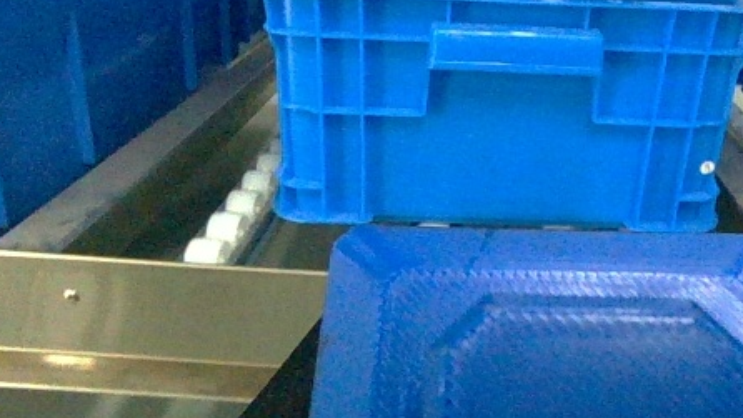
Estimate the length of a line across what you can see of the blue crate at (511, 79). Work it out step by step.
True size ≈ 28.9 cm
Edges: (279, 73), (734, 85)
Size in the image = √((734 - 279)² + (85 - 73)²) = 455 px
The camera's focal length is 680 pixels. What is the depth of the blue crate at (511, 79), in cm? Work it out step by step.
Depth = focal length · true size / size in the image = 680 · 28.9 / 455 = 43.2 cm
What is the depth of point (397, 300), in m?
0.07
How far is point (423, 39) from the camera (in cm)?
40.2
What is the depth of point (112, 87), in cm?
53.2
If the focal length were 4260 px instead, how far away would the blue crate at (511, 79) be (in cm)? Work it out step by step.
Depth = focal length · true size / size in the image = 4260 · 28.9 / 455 = 270.6 cm
